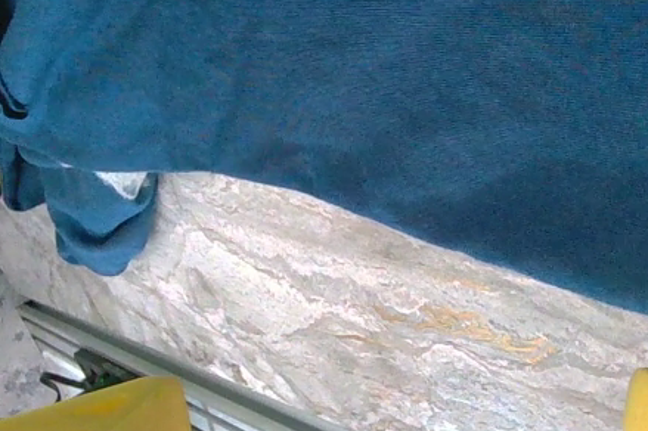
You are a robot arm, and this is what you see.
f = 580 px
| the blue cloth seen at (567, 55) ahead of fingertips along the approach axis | 6.5 cm |
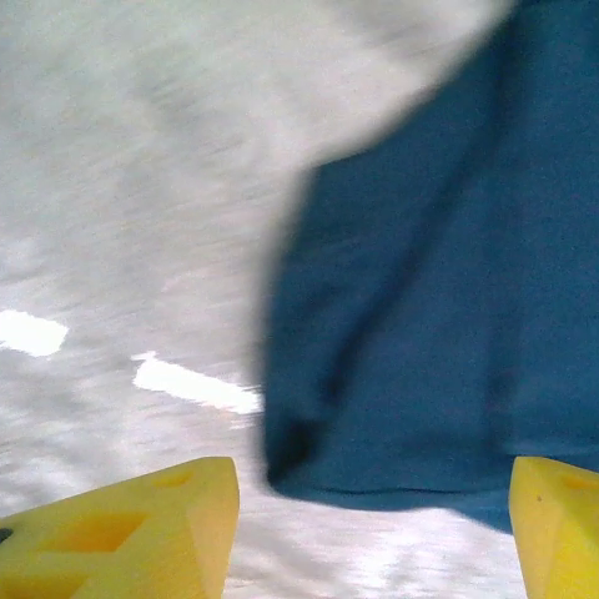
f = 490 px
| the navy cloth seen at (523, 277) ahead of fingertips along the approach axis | 10.1 cm |
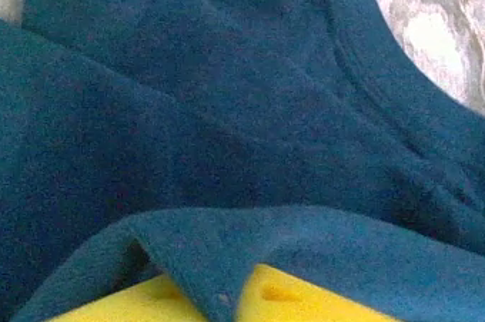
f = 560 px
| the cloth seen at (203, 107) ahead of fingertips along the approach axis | 9.6 cm |
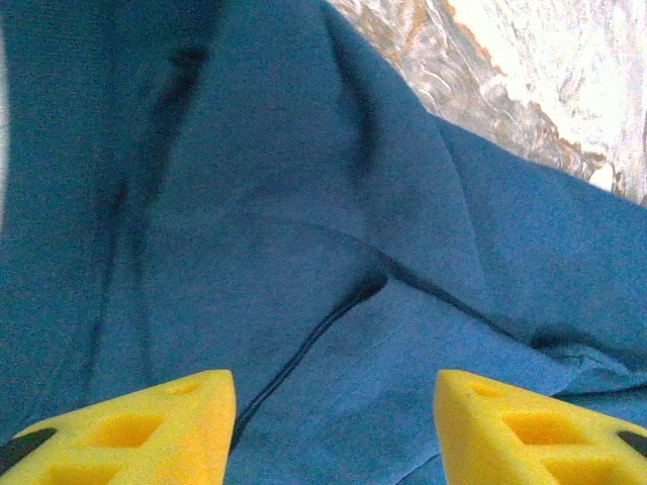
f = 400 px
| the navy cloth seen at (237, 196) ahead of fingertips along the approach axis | 4.9 cm |
